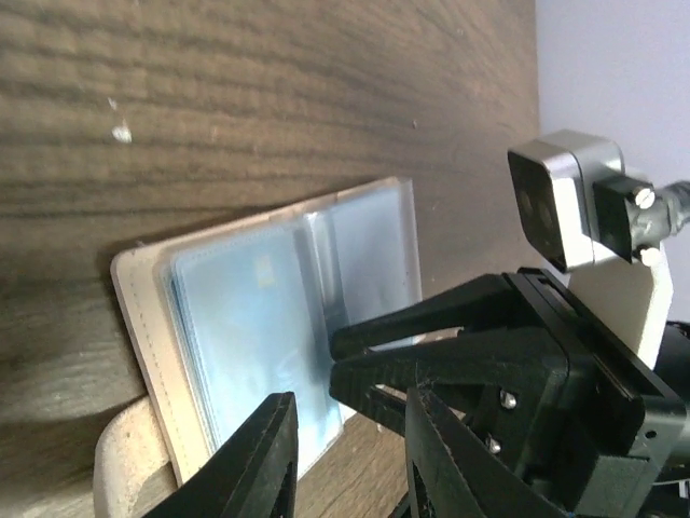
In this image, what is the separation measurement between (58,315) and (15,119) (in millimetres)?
46

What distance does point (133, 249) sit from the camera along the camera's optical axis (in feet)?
0.382

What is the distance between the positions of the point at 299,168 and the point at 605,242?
115mm

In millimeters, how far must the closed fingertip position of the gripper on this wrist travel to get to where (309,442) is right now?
84

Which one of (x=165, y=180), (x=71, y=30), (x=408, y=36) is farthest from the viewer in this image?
(x=408, y=36)

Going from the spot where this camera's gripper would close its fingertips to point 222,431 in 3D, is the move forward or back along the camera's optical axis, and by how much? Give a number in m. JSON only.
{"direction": "forward", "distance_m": 0.039}

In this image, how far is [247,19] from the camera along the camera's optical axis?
0.500 ft

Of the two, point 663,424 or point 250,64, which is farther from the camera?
point 250,64

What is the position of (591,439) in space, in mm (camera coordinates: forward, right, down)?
(127, 74, 54)

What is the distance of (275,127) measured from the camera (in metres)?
0.164

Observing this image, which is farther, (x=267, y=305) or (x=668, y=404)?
(x=267, y=305)

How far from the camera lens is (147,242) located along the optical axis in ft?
0.394

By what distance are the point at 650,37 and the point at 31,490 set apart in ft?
2.512

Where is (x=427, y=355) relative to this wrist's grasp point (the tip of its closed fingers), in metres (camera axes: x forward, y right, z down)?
(0.052, 0.027, -0.002)

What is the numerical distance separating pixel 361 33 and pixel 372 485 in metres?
0.236

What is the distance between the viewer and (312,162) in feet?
0.599

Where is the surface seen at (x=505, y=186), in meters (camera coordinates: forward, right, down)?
(0.450, 0.166, -0.082)

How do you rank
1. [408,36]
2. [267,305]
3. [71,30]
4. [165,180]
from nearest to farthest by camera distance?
[71,30]
[165,180]
[267,305]
[408,36]

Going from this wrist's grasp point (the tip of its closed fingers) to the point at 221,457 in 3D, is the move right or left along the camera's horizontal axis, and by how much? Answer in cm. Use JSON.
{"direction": "left", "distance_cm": 2.0}

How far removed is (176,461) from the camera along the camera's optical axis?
123 millimetres

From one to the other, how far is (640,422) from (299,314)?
113 mm

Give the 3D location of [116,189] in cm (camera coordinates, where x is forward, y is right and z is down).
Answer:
(11.3, -6.3, -2.0)

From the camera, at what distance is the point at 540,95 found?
649mm

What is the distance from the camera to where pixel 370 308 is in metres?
0.203

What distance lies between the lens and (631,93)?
1.928 feet

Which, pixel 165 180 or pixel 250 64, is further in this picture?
pixel 250 64

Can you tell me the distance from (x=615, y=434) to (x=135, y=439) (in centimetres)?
13.9
